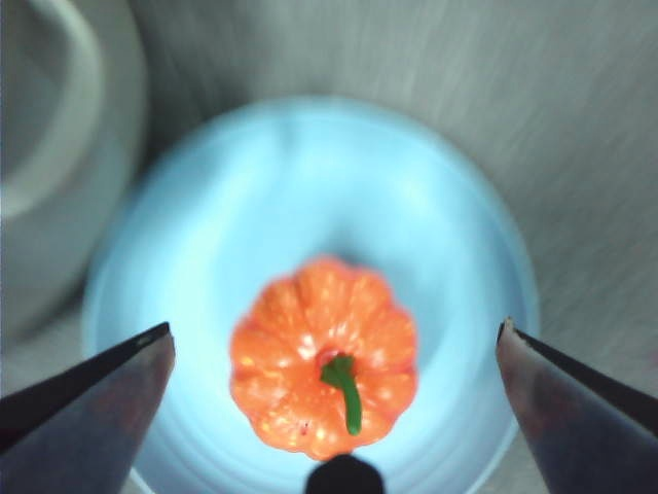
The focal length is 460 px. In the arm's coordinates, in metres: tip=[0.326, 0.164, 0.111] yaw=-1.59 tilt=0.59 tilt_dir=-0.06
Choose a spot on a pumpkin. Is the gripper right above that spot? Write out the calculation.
Pumpkin: at (324, 354)
Where the gripper would land: (332, 338)
Offset right in the image ≈ -0.003 m
Offset up in the image ≈ -0.006 m
Image right, in the arm's axes = (cos(yaw), sin(yaw)) = (cos(-1.59), sin(-1.59)) = (-0.019, -1.000)
Image up, in the arm's axes = (-sin(yaw), cos(yaw)) = (1.000, -0.019)
Move = offset right × image right + offset up × image up = -0.003 × (-0.019, -1.000) + (-0.006) × (1.000, -0.019) = (-0.006, 0.003) m
New position = tip + move = (0.326, 0.164) + (-0.006, 0.003) = (0.320, 0.167) m
Length of the move = √((-0.006)² + 0.003²) = 0.007 m
Lined up (within 0.02 m)? 0.007 < 0.02, so yes
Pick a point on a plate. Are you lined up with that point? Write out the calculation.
Plate: at (308, 186)
Where the gripper would land: (332, 338)
Offset right in the image ≈ -0.011 m
Offset up in the image ≈ 0.078 m
Image right, in the arm's axes = (cos(yaw), sin(yaw)) = (cos(-1.59), sin(-1.59)) = (-0.019, -1.000)
Image up, in the arm's axes = (-sin(yaw), cos(yaw)) = (1.000, -0.019)
Move = offset right × image right + offset up × image up = -0.011 × (-0.019, -1.000) + 0.078 × (1.000, -0.019) = (0.078, 0.010) m
New position = tip + move = (0.326, 0.164) + (0.078, 0.010) = (0.404, 0.174) m
Length of the move = √(0.078² + 0.010²) = 0.079 m
Lined up (within 0.02 m)? 0.079 ≥ 0.02, so no
